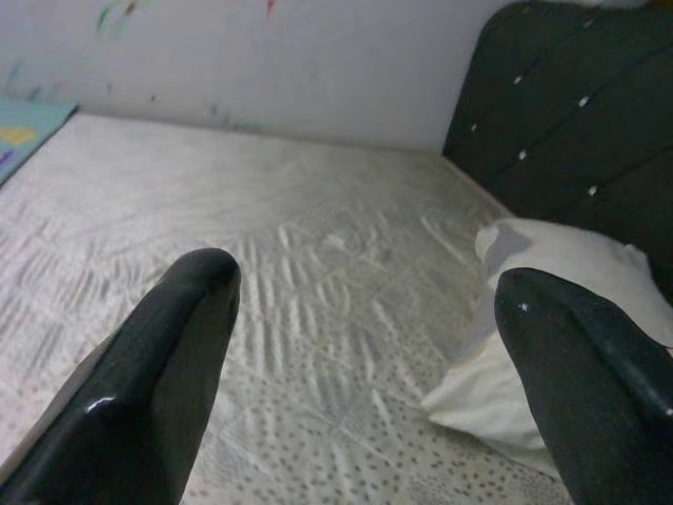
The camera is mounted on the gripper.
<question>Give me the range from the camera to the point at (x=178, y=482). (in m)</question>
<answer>0.07 m</answer>
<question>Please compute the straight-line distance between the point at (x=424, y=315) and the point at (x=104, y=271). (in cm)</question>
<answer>54 cm</answer>
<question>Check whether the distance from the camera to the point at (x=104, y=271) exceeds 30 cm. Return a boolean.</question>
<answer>True</answer>
